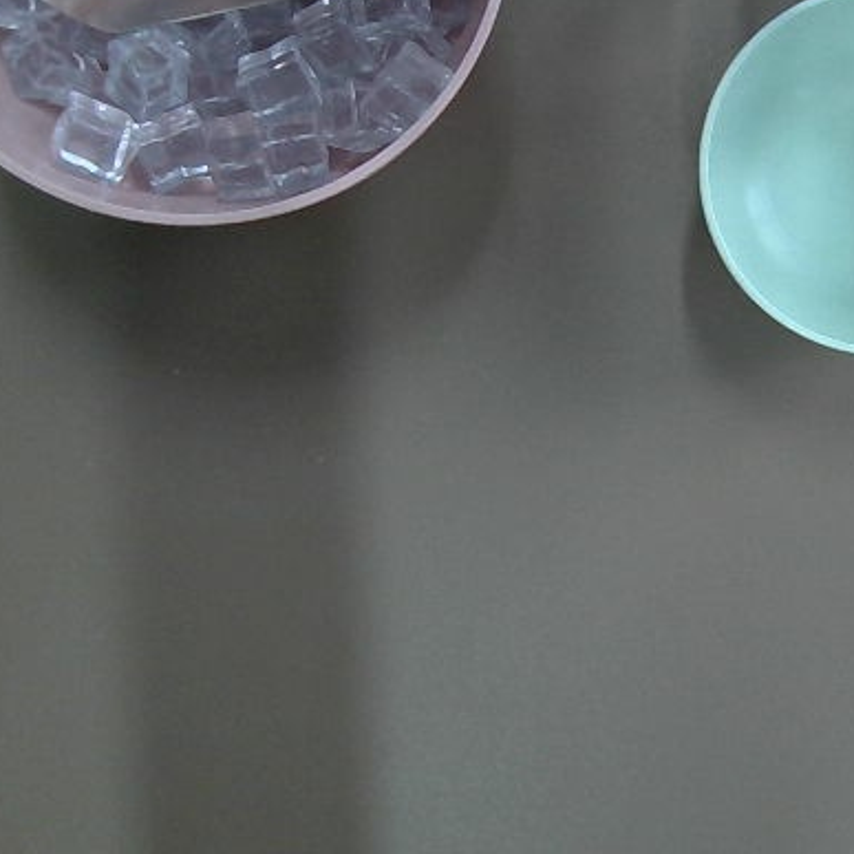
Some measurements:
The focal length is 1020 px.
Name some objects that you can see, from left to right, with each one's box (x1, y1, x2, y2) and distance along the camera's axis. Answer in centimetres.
- clear ice cube: [0, 24, 104, 108], 35.3 cm
- clear ice cube: [51, 93, 132, 183], 35.0 cm
- clear ice cube: [106, 26, 190, 121], 35.2 cm
- clear ice cube: [132, 104, 212, 194], 35.8 cm
- clear ice cube: [174, 13, 252, 99], 35.4 cm
- clear ice cube: [205, 113, 276, 201], 36.1 cm
- clear ice cube: [236, 38, 320, 117], 35.7 cm
- clear ice cube: [238, 0, 293, 49], 35.5 cm
- clear ice cube: [360, 42, 452, 139], 35.2 cm

